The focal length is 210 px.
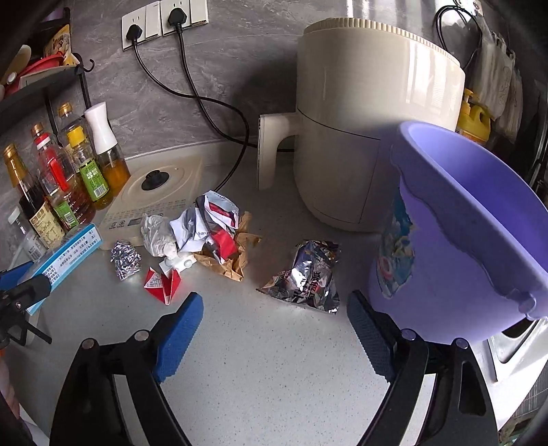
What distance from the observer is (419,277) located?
10.7 centimetres

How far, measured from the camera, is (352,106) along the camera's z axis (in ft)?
0.51

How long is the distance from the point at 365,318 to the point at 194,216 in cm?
15.6

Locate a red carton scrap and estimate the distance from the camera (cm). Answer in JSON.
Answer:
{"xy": [163, 283], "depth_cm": 21.3}

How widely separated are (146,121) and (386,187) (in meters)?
0.45

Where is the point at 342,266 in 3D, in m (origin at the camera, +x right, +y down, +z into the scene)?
(0.080, 0.036, 0.235)

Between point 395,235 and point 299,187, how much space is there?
0.19m

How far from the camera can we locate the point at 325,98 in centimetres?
17.0

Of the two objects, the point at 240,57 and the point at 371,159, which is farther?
the point at 240,57

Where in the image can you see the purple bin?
[456,220]

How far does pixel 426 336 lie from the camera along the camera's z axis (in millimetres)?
116

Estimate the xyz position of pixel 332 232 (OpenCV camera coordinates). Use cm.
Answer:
(7.7, -0.4, 27.3)

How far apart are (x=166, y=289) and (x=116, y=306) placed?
0.262ft

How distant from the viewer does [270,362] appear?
0.542 feet

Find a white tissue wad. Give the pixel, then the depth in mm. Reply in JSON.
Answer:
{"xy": [156, 233], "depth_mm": 212}

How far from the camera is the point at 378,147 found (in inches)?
6.73

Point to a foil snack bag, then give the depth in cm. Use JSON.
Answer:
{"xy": [305, 274], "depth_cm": 19.2}

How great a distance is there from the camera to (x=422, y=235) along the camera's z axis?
0.10 metres

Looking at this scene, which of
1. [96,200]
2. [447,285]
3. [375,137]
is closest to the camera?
[447,285]

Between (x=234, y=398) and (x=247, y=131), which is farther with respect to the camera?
(x=247, y=131)

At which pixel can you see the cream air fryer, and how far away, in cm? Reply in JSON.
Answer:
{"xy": [370, 113], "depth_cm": 15.2}

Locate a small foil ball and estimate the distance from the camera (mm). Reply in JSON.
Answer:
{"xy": [126, 259], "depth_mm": 206}

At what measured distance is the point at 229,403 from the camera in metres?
0.14
